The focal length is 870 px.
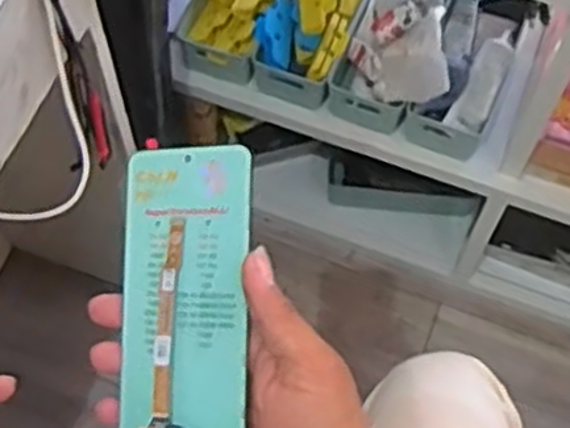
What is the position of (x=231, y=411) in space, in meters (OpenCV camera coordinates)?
(-0.026, 0.097, 0.426)

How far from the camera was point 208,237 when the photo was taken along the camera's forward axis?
44.2cm

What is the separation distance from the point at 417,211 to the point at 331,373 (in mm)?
968

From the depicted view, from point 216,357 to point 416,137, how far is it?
2.362ft

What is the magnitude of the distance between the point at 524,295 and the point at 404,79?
0.47 metres

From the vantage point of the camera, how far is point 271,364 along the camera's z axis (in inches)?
16.56

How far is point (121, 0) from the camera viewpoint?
0.91m

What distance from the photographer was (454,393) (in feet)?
2.37

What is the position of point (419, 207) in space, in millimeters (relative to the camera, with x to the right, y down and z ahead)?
(208, -9, 1347)

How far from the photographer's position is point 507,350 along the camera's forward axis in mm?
1304

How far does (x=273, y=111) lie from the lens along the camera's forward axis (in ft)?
3.82

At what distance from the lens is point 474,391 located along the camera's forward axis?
2.420 ft

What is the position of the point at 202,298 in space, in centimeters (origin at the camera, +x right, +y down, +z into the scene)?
(-4.2, 4.3, 44.0)

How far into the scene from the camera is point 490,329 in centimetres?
131.3

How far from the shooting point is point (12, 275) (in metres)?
1.27
